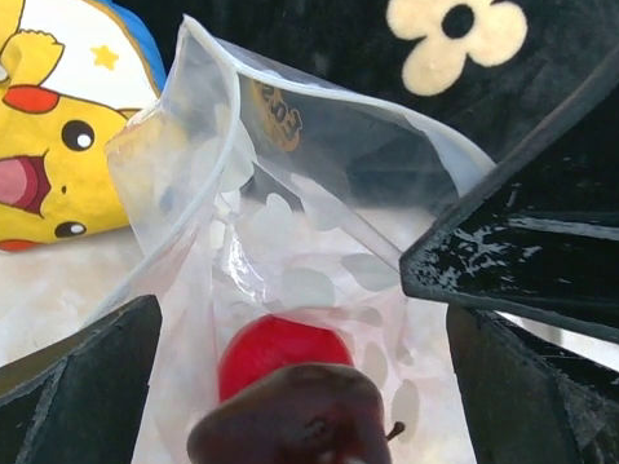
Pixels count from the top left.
**Question:** How much further away from here is pixel (x=73, y=131) than pixel (x=456, y=328)?
**Answer:** 15.9 centimetres

**Question:** Is it the case that pixel (x=297, y=61) is closer to the camera than pixel (x=0, y=82)?
**Answer:** nope

**Question:** How far is pixel (x=8, y=61) from where the picture was taken?
**Answer:** 28.1 centimetres

**Question:** Report the point-to-point distance between pixel (x=504, y=460) and pixel (x=8, y=61).
**Answer:** 31.0 centimetres

**Question:** How far does the camera sit from pixel (x=504, y=460)?
**Answer:** 10.7 centimetres

